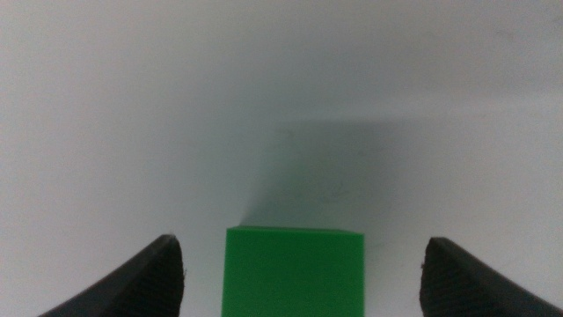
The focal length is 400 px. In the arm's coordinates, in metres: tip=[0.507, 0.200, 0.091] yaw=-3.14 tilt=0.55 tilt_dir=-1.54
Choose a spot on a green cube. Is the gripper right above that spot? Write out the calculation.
Green cube: at (294, 268)
Going straight down, the gripper lands at: (301, 259)
Error right in the picture ~ -0.002 m
Error up in the picture ~ -0.003 m
Picture right, in the arm's axes = (cos(yaw), sin(yaw)) = (cos(-3.14), sin(-3.14)) = (-1.000, -0.002)
Picture up, in the arm's axes = (-sin(yaw), cos(yaw)) = (0.002, -1.000)
Move = error right * picture right + error up * picture up = -0.002 * (-1.000, -0.002) + (-0.003) * (0.002, -1.000) = (0.002, 0.003) m
Target = tip + move = (0.507, 0.200) + (0.002, 0.003) = (0.509, 0.203) m
Distance to move = sqrt(0.002**2 + 0.003**2) = 0.004 m
Lined up (within 0.02 m)? 0.004 < 0.02, so yes
